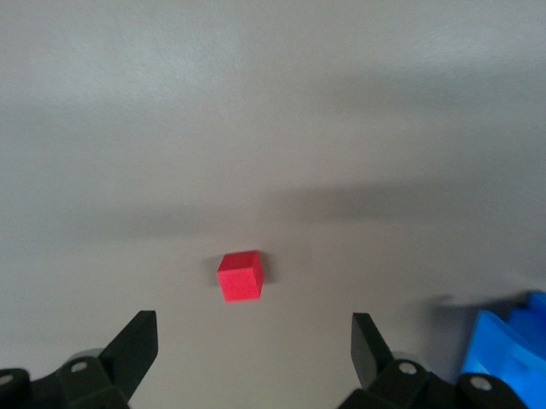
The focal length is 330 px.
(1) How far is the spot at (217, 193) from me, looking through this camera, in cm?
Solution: 30.7
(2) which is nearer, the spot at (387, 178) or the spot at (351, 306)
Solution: spot at (387, 178)
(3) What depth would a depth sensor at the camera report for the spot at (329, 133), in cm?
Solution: 28.1
